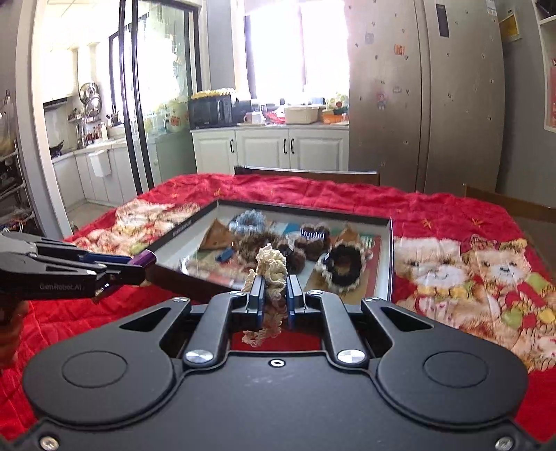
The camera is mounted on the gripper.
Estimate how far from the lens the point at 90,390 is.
0.035 m
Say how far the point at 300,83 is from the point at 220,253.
2.119 m
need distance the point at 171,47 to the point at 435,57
2.168 m
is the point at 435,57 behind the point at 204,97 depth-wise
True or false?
false
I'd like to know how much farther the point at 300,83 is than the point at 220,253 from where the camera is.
1.686 m
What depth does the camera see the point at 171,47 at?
1.883 m
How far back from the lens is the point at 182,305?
0.081 m
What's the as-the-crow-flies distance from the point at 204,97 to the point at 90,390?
2.261 m
